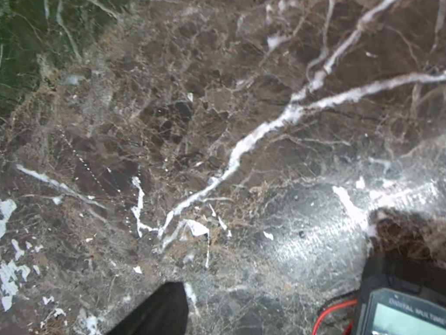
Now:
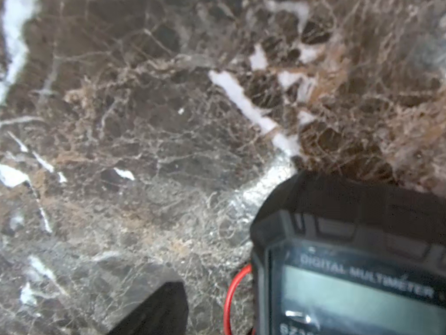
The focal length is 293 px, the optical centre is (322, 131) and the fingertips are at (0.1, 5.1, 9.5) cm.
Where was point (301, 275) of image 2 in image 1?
[387, 311]
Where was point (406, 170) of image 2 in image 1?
[438, 253]
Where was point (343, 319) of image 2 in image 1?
out of view
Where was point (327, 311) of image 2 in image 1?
[398, 334]
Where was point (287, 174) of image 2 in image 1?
[367, 247]
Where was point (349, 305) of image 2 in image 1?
[412, 331]
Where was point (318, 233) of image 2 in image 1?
[401, 288]
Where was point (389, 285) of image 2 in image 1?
[436, 321]
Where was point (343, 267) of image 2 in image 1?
[412, 308]
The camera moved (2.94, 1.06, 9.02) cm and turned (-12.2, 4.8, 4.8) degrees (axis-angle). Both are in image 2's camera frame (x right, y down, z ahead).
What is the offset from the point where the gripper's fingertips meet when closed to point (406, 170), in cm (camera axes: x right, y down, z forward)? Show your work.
Match in image 1: (438, 253)
Lens distortion: small
Without the rotation = (438, 253) rotated by (12.2, -4.8, -4.8) degrees = (411, 174)
Parallax in x = 411 − 406 = 5 px, too small to triangulate
Depth ≈ 10.5 cm
Right of the camera = (x − centre x) × depth / focal length = (406 − 322) × 10.5 / 293 = 3.0 cm
Down from the camera = (y − centre y) × depth / focal length = (170 − 131) × 10.5 / 293 = 1.4 cm
From the fingertips = (right, down, depth) − fingertips = (3.0, 1.4, 10.5) − (0.1, 5.1, 9.5) = (2.9, -3.7, 1.0) cm
Would closing now pinch that exact spot? no
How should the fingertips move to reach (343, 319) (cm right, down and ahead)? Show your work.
Match in image 1: out of view, so can't triangulate
Depth ≈ 8.1 cm
Right of the camera ≈ 0.6 cm
Down from the camera ≈ 4.8 cm
From the fingertips = (right, down, depth) − fingertips = (0.6, 4.8, 8.1) − (0.1, 5.1, 9.5) = (0.5, -0.3, -1.4) cm
Would closing now pinch that exact spot? yes
